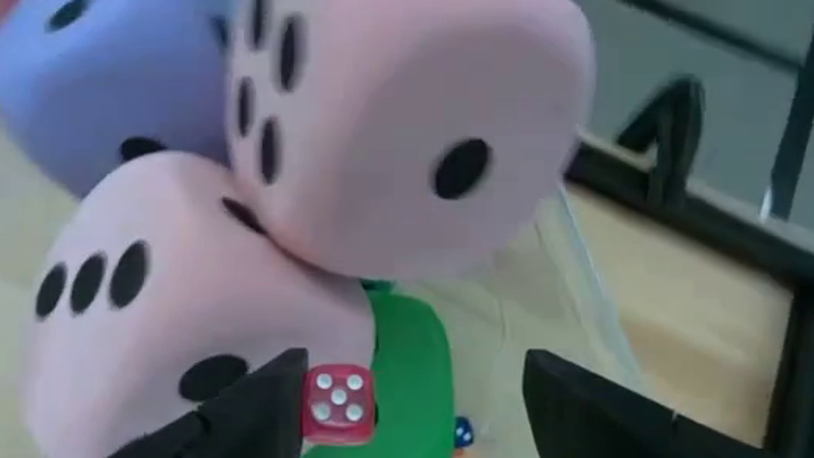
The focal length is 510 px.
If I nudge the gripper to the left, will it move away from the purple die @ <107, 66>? No.
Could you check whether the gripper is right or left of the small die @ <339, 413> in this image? Right.
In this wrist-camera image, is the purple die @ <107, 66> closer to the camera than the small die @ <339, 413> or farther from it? Farther.
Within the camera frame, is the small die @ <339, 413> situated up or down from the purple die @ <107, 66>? Down.
